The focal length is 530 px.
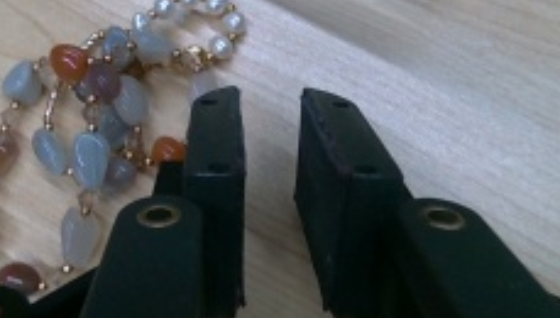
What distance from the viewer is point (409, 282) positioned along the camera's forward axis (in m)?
0.069

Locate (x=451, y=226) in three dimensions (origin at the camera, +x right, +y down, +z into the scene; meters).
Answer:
(0.022, 0.009, 0.073)

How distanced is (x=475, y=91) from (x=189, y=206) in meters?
0.080

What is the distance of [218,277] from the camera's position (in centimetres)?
8.0

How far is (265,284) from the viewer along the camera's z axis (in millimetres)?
113

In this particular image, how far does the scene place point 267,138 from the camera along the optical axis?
12.0cm

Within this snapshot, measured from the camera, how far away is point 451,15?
0.424 ft

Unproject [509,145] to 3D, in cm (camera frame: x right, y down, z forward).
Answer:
(5.0, -0.3, 12.2)

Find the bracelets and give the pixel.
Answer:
(86, 135)

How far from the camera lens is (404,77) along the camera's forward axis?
0.125 m

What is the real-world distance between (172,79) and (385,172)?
64mm

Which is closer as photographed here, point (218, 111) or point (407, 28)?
point (218, 111)

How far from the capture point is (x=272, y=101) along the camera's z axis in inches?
4.80

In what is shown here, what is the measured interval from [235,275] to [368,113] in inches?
2.23

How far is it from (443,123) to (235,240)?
0.213 feet

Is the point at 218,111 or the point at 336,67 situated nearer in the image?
the point at 218,111

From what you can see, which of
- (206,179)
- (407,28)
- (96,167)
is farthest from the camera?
(407,28)

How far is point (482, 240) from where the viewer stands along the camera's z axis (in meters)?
0.070
